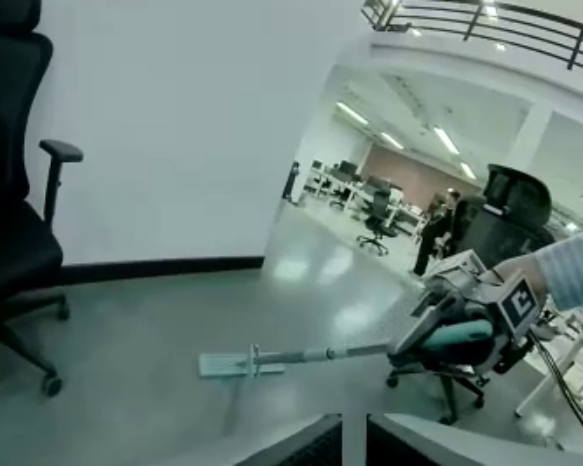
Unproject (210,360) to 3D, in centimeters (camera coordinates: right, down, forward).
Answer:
(-35.4, 51.0, 101.5)

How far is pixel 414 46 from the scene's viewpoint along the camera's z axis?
2946 mm

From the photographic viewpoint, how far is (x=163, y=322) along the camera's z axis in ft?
3.760

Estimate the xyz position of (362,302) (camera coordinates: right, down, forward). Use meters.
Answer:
(0.566, 0.561, 2.026)

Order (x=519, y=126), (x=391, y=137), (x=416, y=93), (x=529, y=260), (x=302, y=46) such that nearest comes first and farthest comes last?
1. (x=529, y=260)
2. (x=302, y=46)
3. (x=519, y=126)
4. (x=416, y=93)
5. (x=391, y=137)

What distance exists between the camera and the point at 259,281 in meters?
1.786

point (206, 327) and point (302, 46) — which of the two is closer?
point (206, 327)

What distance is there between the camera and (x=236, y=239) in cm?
171.7

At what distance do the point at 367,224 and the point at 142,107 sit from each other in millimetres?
4199

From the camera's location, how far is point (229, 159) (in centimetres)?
145.5

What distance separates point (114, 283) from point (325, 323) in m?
1.202

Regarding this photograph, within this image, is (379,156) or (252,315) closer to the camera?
(252,315)

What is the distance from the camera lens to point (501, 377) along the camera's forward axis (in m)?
1.457

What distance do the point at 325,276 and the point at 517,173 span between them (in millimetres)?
1739

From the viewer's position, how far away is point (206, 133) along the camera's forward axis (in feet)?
4.303

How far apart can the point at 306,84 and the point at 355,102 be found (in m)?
4.602

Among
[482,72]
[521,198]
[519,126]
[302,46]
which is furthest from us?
[519,126]

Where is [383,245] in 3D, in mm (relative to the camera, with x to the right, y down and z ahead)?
(1747, 201, 4869)

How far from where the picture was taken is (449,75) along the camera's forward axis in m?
2.675

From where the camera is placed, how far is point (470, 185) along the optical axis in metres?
4.718

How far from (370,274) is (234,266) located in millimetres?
1617

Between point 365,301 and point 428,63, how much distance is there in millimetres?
3068

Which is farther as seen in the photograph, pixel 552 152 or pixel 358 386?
pixel 552 152
